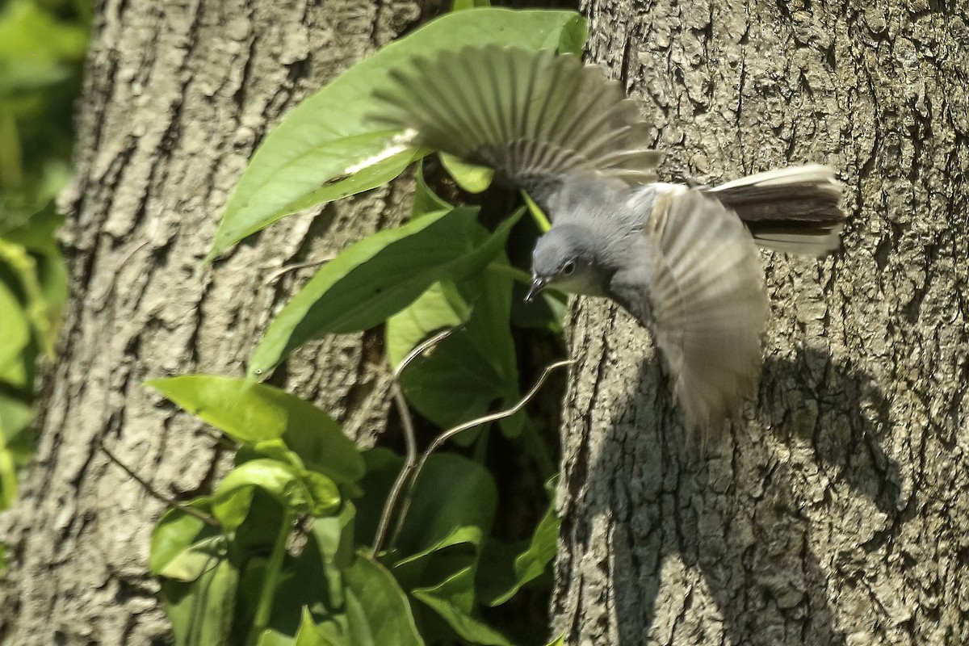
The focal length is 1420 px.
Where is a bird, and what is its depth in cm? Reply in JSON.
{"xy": [622, 207], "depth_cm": 40.9}
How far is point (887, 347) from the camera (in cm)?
39.1
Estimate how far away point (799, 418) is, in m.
0.388
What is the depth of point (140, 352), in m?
0.490
